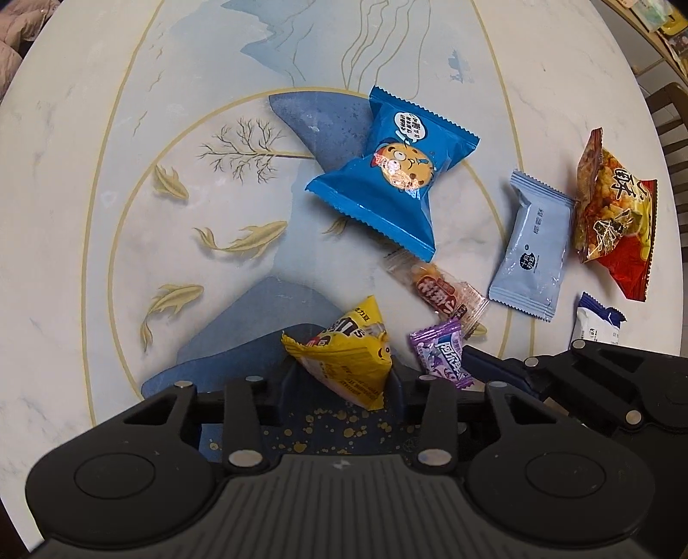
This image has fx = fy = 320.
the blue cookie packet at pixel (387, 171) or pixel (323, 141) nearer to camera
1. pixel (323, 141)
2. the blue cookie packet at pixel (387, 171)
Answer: 2
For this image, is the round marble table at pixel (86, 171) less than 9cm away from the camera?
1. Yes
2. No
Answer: 2
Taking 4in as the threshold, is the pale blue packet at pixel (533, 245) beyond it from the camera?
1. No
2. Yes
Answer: 2
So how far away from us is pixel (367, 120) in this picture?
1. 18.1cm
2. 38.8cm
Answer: 1
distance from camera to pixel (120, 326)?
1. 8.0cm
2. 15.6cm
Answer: 2
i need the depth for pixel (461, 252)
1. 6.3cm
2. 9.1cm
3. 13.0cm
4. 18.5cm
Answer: 4
